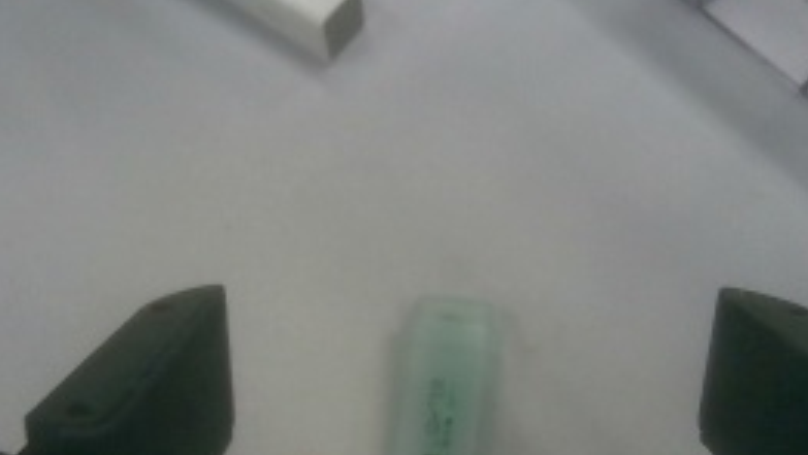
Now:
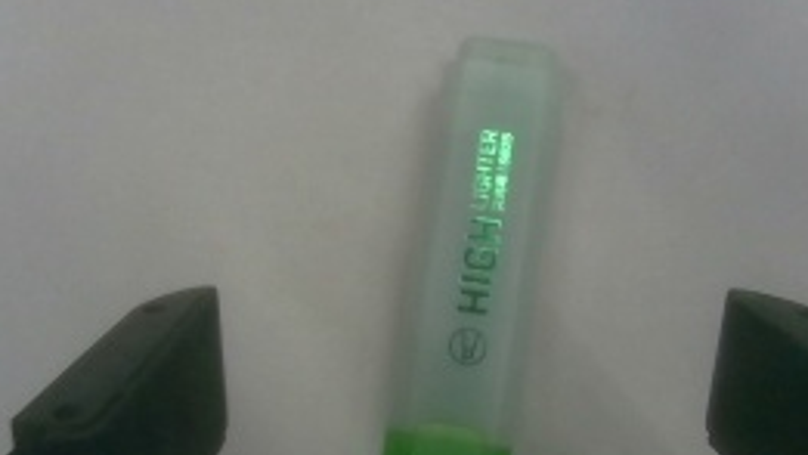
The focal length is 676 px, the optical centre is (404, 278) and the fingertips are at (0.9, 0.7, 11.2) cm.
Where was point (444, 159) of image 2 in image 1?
[401, 401]
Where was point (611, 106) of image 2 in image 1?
[545, 344]
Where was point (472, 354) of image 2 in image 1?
out of view
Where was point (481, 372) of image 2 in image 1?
out of view
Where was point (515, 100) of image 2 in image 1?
[459, 351]
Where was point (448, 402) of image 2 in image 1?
out of view
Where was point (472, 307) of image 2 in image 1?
out of view
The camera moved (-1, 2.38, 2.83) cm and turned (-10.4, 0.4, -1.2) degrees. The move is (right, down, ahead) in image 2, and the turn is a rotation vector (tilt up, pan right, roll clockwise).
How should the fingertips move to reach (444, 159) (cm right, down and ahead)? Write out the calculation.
Same point in image 1: (401, 401)
Lens distortion: small
Corrected for the turn = (401, 401) rotated by (10.4, -0.4, 1.2) degrees = (395, 277)
Disparity in y = 277 − 159 = 118 px
Pixels from centre = 277 − 278 = -1 px
Depth = (focal length × move down − pixels from centre × move ahead) ÷ disparity = (676 × 2.38 − (-1) × 2.83) ÷ 118 = (1608.88 − (-2.83)) ÷ 118 = 1611.71 ÷ 118 = 13.7 cm
Right of the camera = (x − centre x) × depth ÷ focal length = (444 − 404) × 13.7 ÷ 676 = 0.8 cm
Down from the camera = (y − centre y) × depth ÷ focal length = (159 − 278) × 13.7 ÷ 676 = -2.4 cm
From the fingertips = (right, down, depth) − fingertips = (0.8, -2.4, 13.7) − (0.9, 0.7, 11.2) = (-0.1, -3.1, 2.5) cm
Is that point where the fingertips would close? no
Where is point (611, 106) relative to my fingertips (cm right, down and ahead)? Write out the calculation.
Same point in image 1: (545, 344)
Lens distortion: small
Corrected for the turn = (545, 344) rotated by (10.4, -0.4, 1.2) degrees = (540, 224)
Disparity in y = 224 − 106 = 118 px
Pixels from centre = 224 − 278 = -54 px
Depth = (focal length × move down − pixels from centre × move ahead) ÷ disparity = (676 × 2.38 − (-54) × 2.83) ÷ 118 = (1608.88 − (-152.82)) ÷ 118 = 1761.7 ÷ 118 = 14.9 cm
Right of the camera = (x − centre x) × depth ÷ focal length = (611 − 404) × 14.9 ÷ 676 = 4.6 cm
Down from the camera = (y − centre y) × depth ÷ focal length = (106 − 278) × 14.9 ÷ 676 = -3.8 cm
From the fingertips = (right, down, depth) − fingertips = (4.6, -3.8, 14.9) − (0.9, 0.7, 11.2) = (3.7, -4.5, 3.7) cm
Is that point where the fingertips would close? no
